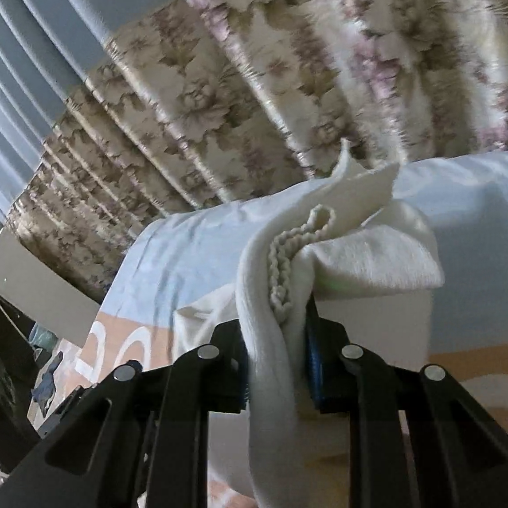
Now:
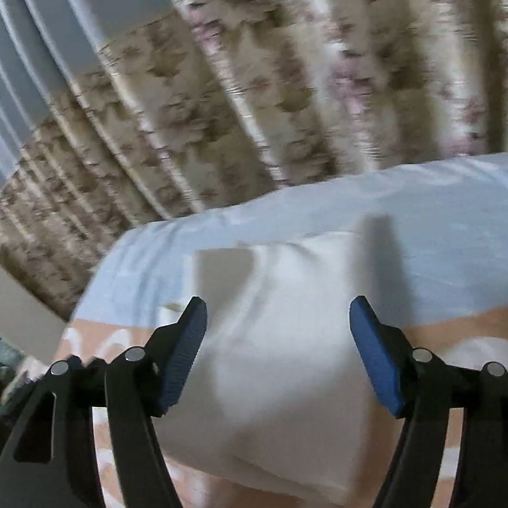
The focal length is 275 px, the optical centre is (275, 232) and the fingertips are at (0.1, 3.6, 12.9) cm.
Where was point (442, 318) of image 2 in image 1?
[463, 347]
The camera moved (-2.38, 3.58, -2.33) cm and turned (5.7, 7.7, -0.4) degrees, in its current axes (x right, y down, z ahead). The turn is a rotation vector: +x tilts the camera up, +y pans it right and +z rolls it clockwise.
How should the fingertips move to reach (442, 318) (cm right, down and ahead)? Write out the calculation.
In image 1: (463, 347)
Lens distortion: too large to triangulate
Estimated depth ≈ 20.5 cm
Right of the camera ≈ 15.1 cm
Down from the camera ≈ 7.7 cm
Offset = (right, down, depth) − fingertips = (15.1, 7.7, 20.5) − (0.1, 3.6, 12.9) = (15.0, 4.1, 7.6) cm
If I closed now, would that point be between the fingertips? no
